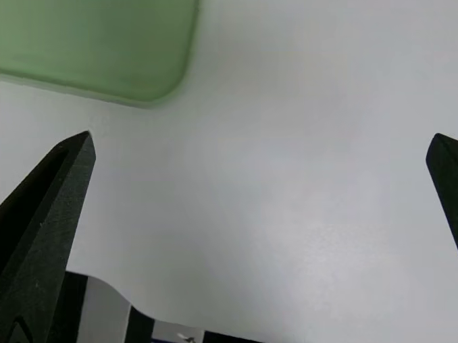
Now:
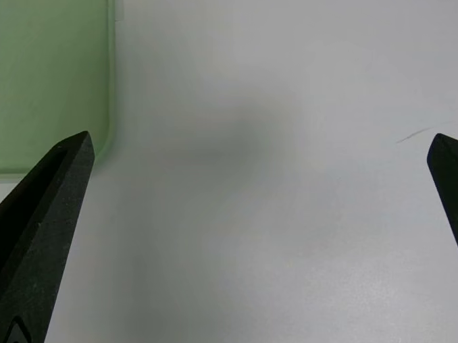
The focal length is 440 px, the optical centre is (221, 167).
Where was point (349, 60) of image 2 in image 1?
[409, 60]
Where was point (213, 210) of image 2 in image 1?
[258, 163]
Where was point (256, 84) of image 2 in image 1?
[323, 61]
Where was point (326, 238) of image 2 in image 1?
[347, 208]
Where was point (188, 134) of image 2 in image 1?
[252, 92]
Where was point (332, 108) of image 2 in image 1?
[382, 99]
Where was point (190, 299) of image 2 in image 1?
[222, 232]
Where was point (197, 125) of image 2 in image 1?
[262, 86]
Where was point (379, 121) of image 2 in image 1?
[420, 120]
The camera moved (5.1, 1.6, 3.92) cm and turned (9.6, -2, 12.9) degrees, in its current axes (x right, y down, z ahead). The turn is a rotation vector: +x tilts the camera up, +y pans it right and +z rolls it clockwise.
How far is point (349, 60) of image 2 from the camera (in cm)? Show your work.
In image 1: (409, 60)
Lens distortion: small
Without the rotation = (409, 60) rotated by (-9.6, 2, -12.9) degrees = (401, 94)
Parallax in x = 401 - 349 = 52 px
Pixels from centre = 401 - 221 = 180 px
Depth = (focal length * move right - pixels from centre * move ahead) / parallax = (440 * 5.1 - 180 * 3.92) / 52 = (2244 - 705.6) / 52 = 1538.4 / 52 = 29.6 cm
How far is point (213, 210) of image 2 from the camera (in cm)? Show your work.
In image 1: (258, 163)
Lens distortion: small
Without the rotation = (258, 163) rotated by (-9.6, 2, -12.9) degrees = (280, 227)
Parallax in x = 280 - 213 = 67 px
Pixels from centre = 280 - 221 = 59 px
Depth = (focal length * move right - pixels from centre * move ahead) / parallax = (440 * 5.1 - 59 * 3.92) / 67 = (2244 - 231.28) / 67 = 2012.72 / 67 = 30.0 cm
